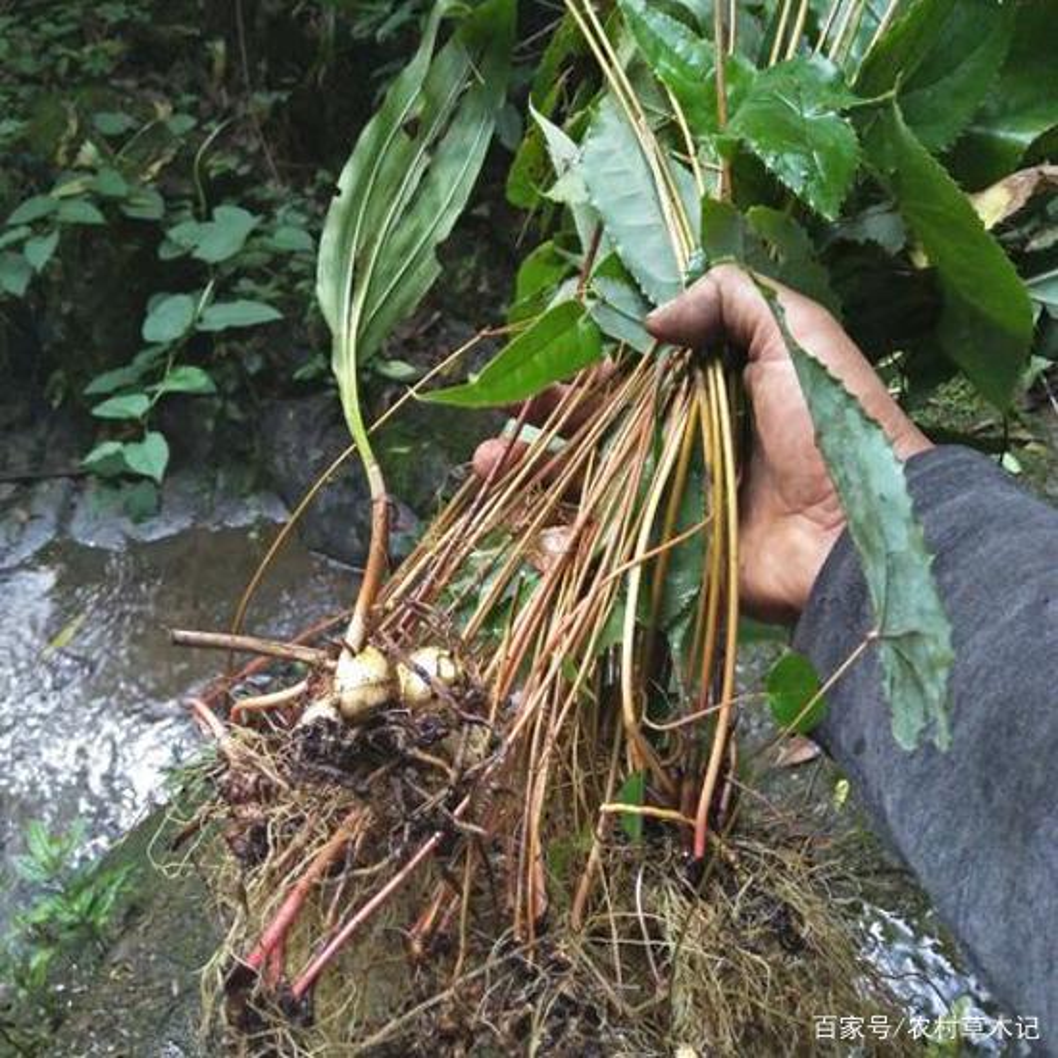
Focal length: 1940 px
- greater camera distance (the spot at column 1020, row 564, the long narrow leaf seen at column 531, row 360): the long narrow leaf seen at column 531, row 360
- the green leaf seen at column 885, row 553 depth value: 22.2 inches
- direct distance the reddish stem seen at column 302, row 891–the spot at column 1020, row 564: 9.8 inches
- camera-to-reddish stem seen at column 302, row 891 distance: 24.3 inches
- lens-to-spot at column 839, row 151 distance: 25.8 inches
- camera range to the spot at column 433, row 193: 31.4 inches
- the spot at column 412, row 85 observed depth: 31.4 inches
